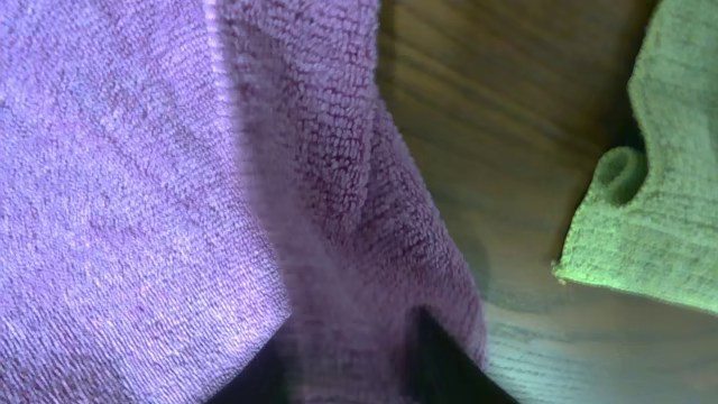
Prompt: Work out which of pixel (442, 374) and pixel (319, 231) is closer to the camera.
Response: Pixel (442, 374).

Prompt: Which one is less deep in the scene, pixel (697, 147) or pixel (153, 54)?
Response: Pixel (153, 54).

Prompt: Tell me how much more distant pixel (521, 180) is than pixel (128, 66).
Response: Approximately 4.5 cm.

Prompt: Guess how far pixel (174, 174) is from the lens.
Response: Approximately 10.1 cm.

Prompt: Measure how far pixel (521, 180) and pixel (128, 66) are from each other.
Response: Approximately 13.1 cm.

